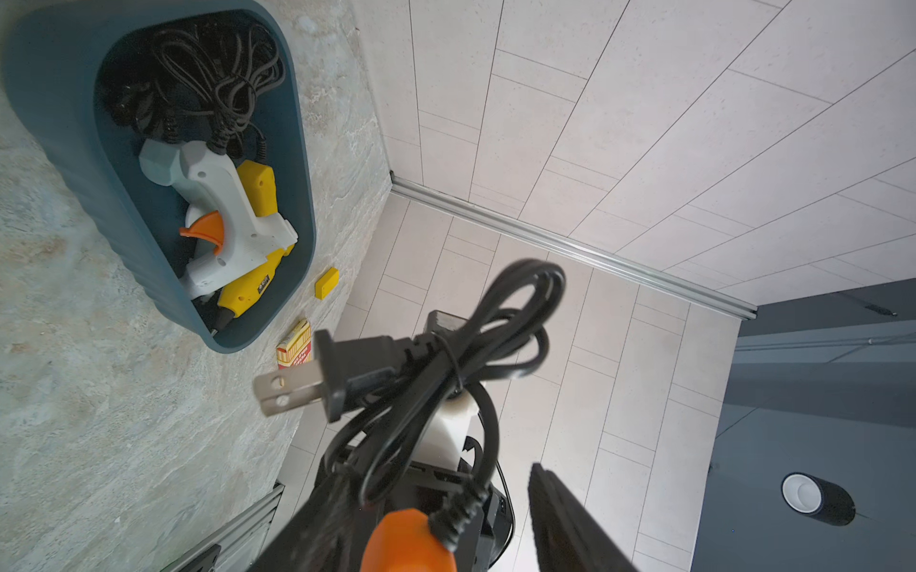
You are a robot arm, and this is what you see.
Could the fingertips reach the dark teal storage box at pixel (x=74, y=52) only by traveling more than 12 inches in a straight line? no
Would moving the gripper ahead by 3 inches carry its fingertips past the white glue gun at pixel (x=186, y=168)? no
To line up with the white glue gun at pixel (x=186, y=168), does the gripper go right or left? left
